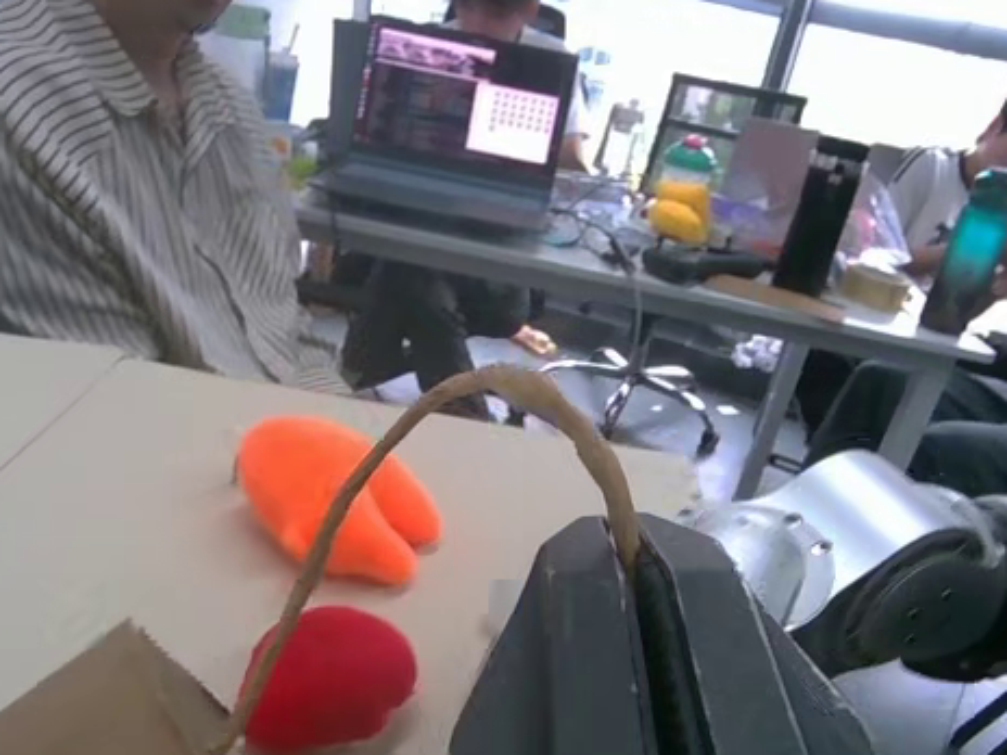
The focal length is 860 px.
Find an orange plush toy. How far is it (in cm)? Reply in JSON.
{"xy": [298, 463], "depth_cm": 46.4}
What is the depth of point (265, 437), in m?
0.476
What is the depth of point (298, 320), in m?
1.078
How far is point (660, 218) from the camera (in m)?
1.290
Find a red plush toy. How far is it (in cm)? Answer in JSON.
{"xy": [346, 664], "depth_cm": 33.9}
